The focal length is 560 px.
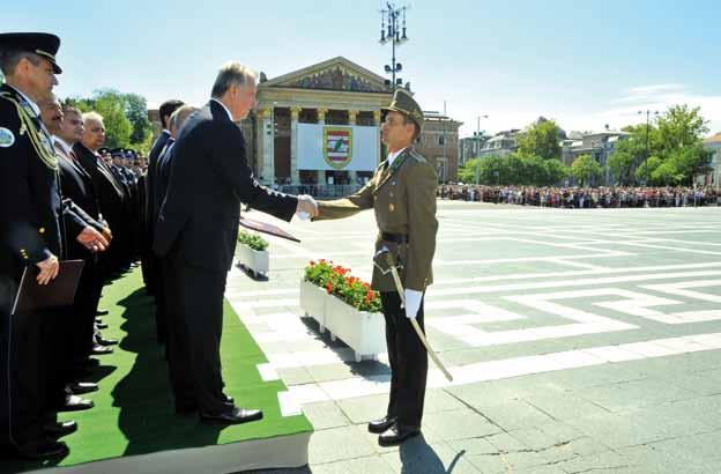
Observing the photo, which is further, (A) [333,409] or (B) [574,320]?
(B) [574,320]

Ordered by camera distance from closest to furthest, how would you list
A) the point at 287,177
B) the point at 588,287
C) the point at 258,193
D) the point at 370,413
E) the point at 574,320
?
the point at 258,193 → the point at 370,413 → the point at 574,320 → the point at 588,287 → the point at 287,177

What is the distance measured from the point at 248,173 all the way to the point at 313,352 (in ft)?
9.32

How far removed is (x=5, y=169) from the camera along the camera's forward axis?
272 cm

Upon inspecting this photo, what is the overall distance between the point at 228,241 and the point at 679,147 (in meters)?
89.1

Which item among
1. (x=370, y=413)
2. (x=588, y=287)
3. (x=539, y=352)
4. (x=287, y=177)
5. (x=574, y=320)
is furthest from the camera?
(x=287, y=177)

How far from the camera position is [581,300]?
818cm

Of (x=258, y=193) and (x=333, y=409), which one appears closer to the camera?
(x=258, y=193)

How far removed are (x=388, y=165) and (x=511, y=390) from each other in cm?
217

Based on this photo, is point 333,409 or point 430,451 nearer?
point 430,451

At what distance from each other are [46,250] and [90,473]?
1.15m

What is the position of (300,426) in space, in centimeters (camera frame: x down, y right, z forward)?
(109, -34, 326)

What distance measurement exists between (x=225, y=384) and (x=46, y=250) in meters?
1.61

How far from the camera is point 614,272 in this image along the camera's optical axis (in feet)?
35.1

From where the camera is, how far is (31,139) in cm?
284

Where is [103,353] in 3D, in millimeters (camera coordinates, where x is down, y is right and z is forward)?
(991, -2193, 4801)

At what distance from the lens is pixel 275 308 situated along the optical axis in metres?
7.51

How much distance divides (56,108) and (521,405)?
3943 millimetres

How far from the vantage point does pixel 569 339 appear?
20.0ft

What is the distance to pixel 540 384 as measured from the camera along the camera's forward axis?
15.4 ft

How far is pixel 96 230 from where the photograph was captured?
135 inches

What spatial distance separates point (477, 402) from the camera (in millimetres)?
4285

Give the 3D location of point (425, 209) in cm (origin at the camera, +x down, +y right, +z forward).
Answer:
(-16, 40, 341)
